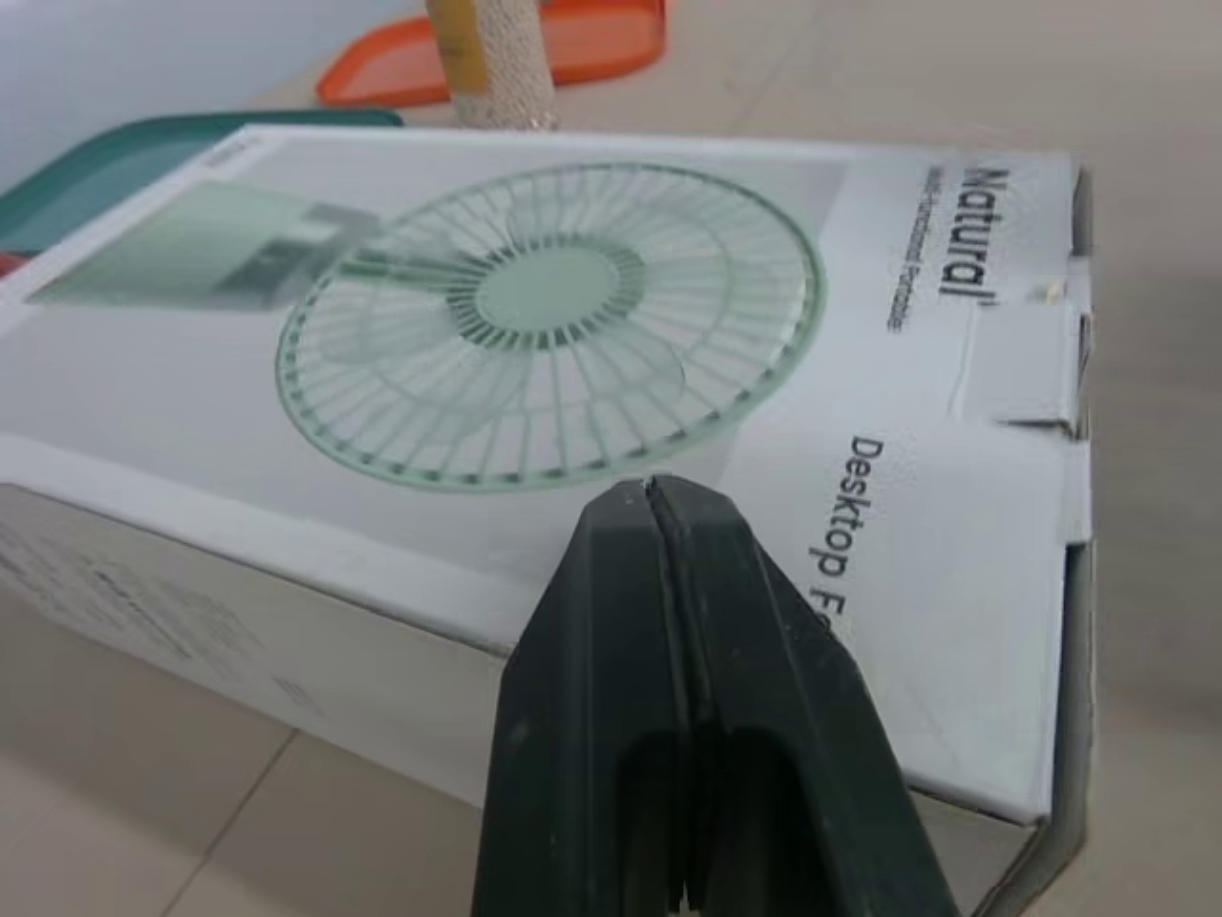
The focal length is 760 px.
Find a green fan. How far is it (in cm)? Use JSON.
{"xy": [554, 325], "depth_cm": 14.6}
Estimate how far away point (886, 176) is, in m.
0.171
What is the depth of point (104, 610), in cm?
17.6
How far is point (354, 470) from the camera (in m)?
0.124
